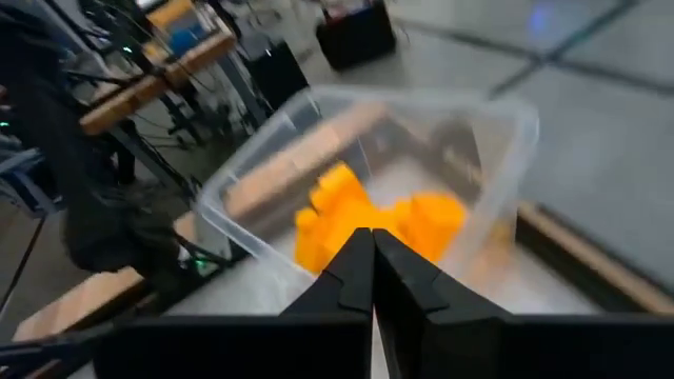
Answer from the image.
Now find how far the spot at (x=579, y=190) is from the spot at (x=351, y=120). (Unit: cm) 121.5
How much farther into the scene does the spot at (x=579, y=190) lie than the spot at (x=420, y=177)? (Unit: cm) 79.5
Of the spot at (x=153, y=284) and the spot at (x=91, y=240), which lies nearer to the camera? spot at (x=91, y=240)
Is the spot at (x=351, y=120) less than 30 centimeters from the camera? no
From where this photo was taken, how far away is the spot at (x=455, y=216)? (Unit: cm) 31.7
Less than 100 centimeters from the camera: is that where the spot at (x=71, y=355) is? yes
